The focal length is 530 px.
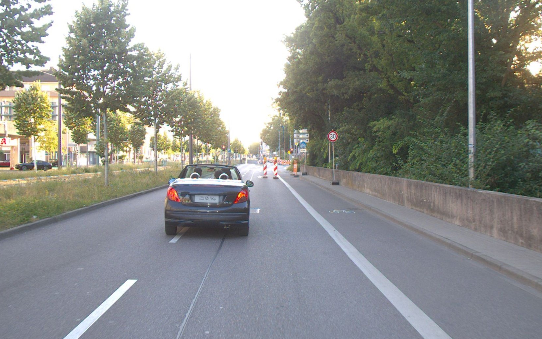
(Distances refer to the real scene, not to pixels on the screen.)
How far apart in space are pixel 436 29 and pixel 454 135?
114 inches

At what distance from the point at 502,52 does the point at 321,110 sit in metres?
27.2

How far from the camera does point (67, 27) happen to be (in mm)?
20314

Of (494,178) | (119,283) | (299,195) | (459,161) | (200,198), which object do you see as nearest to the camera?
(119,283)

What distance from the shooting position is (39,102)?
4022 cm

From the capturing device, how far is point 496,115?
1546cm

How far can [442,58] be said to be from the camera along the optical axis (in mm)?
15355

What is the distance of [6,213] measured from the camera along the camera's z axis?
35.7 ft

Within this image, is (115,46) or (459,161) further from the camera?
(115,46)

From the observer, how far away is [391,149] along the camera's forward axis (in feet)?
71.1

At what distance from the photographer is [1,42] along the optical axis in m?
10.8

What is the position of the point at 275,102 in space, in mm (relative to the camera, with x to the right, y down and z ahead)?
(451, -5673, 47467)

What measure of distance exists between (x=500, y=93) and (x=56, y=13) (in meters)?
11.1

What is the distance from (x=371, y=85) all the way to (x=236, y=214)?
19.2m

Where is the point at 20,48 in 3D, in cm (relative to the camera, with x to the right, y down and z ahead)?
(-547, -251, 1160)

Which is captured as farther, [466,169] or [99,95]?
[99,95]

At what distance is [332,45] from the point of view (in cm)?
2652

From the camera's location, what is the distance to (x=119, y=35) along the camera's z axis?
2079 centimetres

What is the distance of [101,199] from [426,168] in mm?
10076

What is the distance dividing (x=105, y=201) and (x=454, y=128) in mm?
11028

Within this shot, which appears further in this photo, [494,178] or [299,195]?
[299,195]

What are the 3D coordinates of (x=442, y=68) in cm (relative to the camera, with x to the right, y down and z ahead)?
(506, -284, 1561)

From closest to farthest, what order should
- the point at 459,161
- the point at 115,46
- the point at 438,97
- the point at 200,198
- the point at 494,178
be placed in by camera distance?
the point at 200,198 → the point at 494,178 → the point at 459,161 → the point at 438,97 → the point at 115,46
